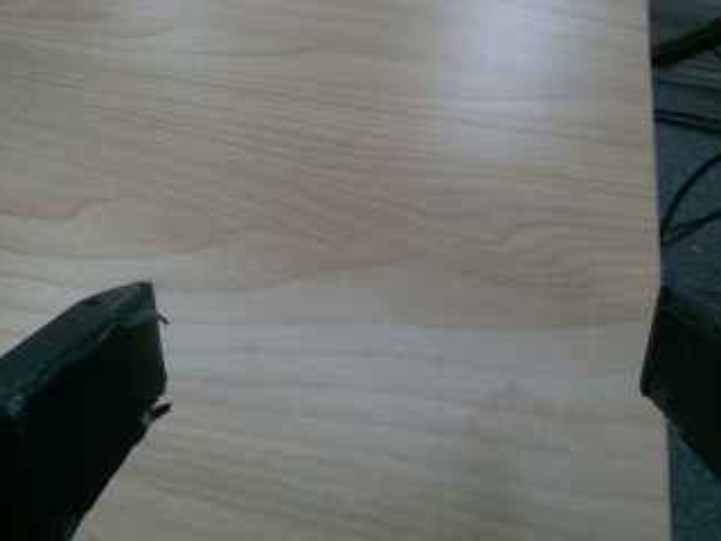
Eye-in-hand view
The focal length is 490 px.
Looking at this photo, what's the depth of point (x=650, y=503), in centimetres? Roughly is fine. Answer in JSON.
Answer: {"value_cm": 13}
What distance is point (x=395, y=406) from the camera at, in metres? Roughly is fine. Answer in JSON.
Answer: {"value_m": 0.14}
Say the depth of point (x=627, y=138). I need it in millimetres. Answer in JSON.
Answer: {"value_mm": 193}
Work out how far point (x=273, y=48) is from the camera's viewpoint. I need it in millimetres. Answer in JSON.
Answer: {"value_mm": 215}
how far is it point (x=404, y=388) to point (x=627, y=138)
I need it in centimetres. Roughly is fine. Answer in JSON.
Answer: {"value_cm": 14}
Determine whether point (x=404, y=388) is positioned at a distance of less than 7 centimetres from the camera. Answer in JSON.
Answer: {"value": false}
